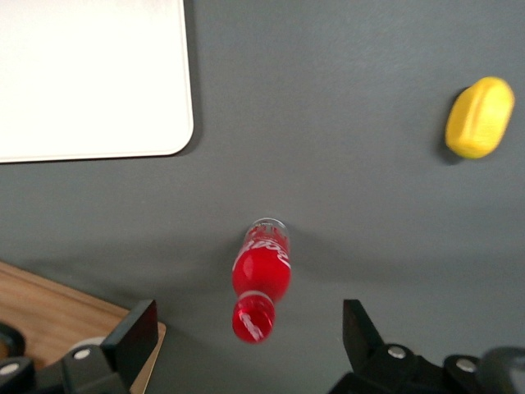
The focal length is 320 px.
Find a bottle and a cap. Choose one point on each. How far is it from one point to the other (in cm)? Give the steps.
Bottle: at (261, 274), depth ≈ 25.7 cm
Cap: at (254, 312), depth ≈ 21.1 cm
Difference in the image plane ≈ 1.5 cm
Depth difference = 25.7 - 21.1 = 4.6 cm
Total distance = √(difference in the image plane² + depth difference²) = √(1.5² + 4.6²) = 4.8 cm
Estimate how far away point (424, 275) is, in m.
0.39
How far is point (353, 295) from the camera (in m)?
0.39
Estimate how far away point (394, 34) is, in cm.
33.7
